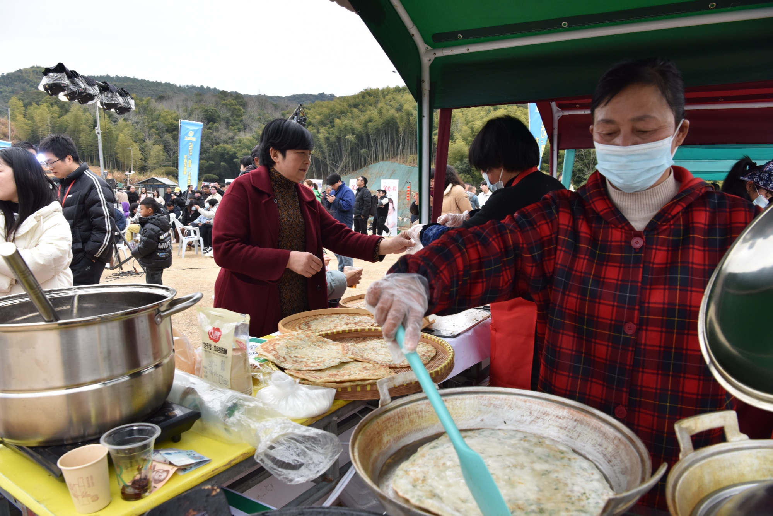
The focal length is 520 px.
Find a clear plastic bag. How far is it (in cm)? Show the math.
Location: (256, 428)
Edges: (173, 385), (329, 465)
Apparent size = √((329 - 173)² + (465 - 385)²) = 175 px
Actual size ≈ 29.7 cm
Distance = focal length × actual size / apparent size = 520 × 29.7 / 175 = 88.3 cm
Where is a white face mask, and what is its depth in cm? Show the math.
Location: (635, 162)
Edges: (598, 170), (673, 154)
Apparent size = √((673 - 598)² + (170 - 154)²) = 77 px
Actual size ≈ 13.7 cm
Distance = focal length × actual size / apparent size = 520 × 13.7 / 77 = 92.5 cm
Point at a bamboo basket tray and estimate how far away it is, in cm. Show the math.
Location: (311, 315)
Edges: (279, 321), (426, 318)
Apparent size = √((426 - 279)² + (321 - 318)²) = 147 px
Actual size ≈ 44.5 cm
Distance = focal length × actual size / apparent size = 520 × 44.5 / 147 = 157.4 cm
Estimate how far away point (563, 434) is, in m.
0.79
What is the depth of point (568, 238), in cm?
95.0
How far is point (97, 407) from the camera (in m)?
0.78
